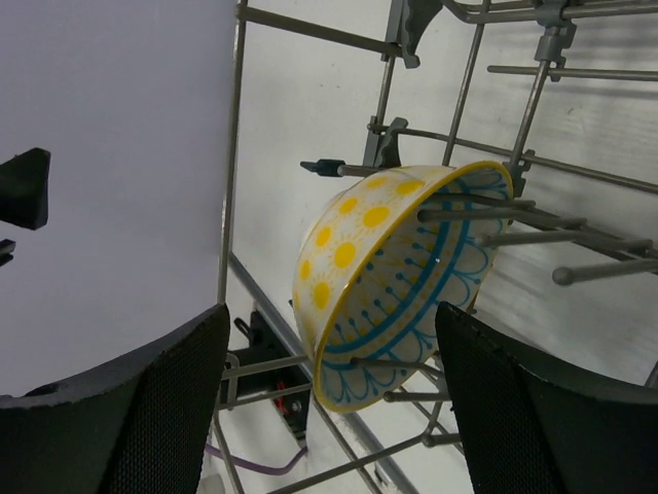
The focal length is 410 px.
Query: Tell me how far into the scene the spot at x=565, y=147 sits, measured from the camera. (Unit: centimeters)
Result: It's about 20.8 centimeters away.
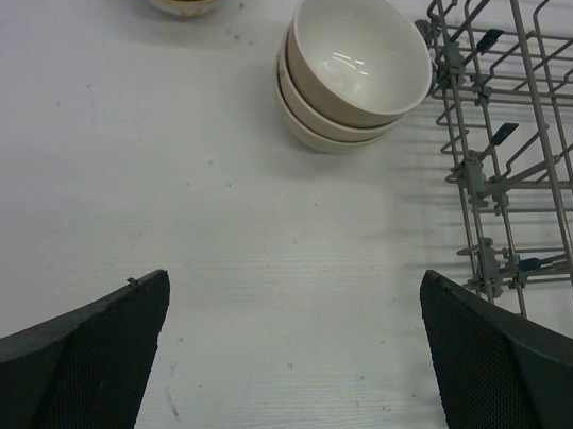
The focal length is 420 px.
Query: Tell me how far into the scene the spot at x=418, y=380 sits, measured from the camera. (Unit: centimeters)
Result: It's about 35.7 centimeters away.
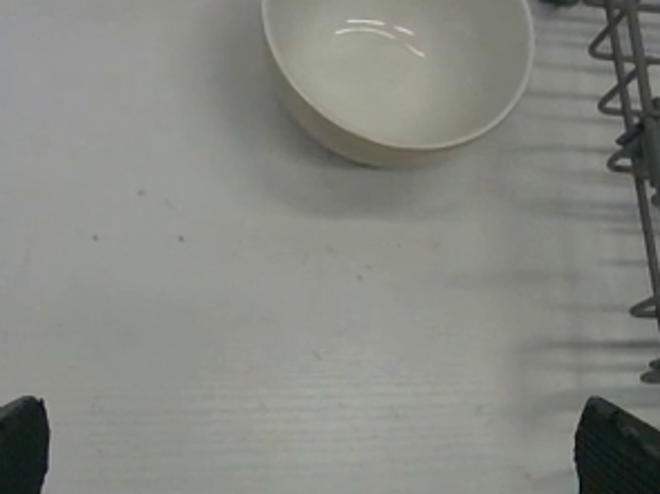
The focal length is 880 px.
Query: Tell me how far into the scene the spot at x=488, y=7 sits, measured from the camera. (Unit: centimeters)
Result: It's about 39.2 centimeters away.
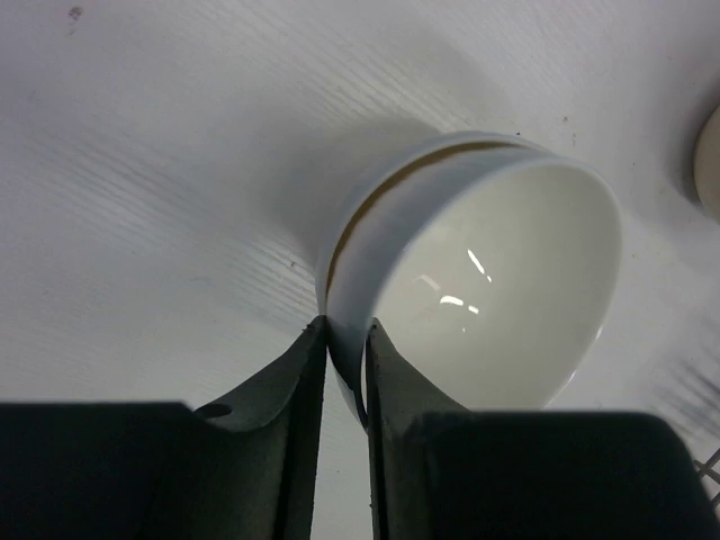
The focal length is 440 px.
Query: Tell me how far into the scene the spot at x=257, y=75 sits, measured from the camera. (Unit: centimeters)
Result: It's about 18.1 centimeters away.
